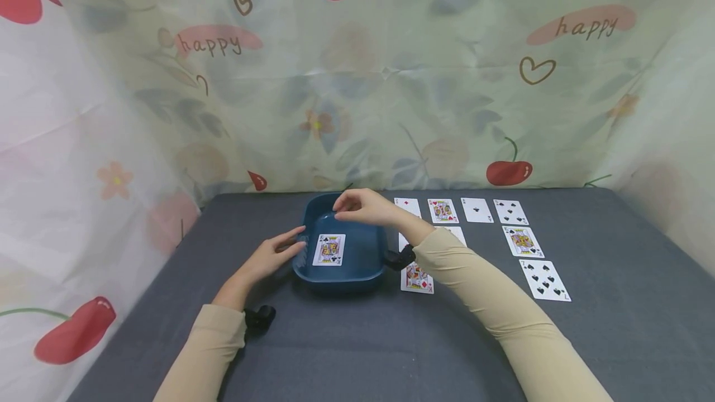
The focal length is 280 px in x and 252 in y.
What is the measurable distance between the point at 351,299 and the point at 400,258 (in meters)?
0.14

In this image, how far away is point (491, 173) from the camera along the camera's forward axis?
0.66m

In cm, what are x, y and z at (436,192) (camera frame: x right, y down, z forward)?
(20.2, -2.5, 70.5)

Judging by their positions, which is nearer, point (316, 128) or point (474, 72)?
point (474, 72)

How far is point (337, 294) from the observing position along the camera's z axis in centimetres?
49.1

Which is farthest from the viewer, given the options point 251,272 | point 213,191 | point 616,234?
point 213,191

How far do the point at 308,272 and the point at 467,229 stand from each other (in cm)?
34.6

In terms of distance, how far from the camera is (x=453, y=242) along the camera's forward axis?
14.27 inches

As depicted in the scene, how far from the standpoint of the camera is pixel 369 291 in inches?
19.30

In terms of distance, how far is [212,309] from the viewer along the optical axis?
0.38 meters

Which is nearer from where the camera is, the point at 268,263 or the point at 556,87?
the point at 268,263

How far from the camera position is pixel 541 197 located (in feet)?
2.22

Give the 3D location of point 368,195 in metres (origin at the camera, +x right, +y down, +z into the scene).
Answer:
(0.019, -0.010, 0.439)

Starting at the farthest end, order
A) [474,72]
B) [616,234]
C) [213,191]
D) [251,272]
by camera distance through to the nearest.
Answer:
1. [213,191]
2. [616,234]
3. [474,72]
4. [251,272]

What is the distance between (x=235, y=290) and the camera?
0.40 meters

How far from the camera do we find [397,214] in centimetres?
40.6

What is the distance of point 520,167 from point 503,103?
184 millimetres

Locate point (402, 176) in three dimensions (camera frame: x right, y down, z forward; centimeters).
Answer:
(11.3, -6.8, 68.4)

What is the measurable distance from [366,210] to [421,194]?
0.31m

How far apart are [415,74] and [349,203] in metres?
0.29

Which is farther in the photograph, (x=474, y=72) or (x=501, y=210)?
(x=501, y=210)

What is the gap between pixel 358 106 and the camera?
0.55m

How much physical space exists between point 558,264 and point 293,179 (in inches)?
23.17
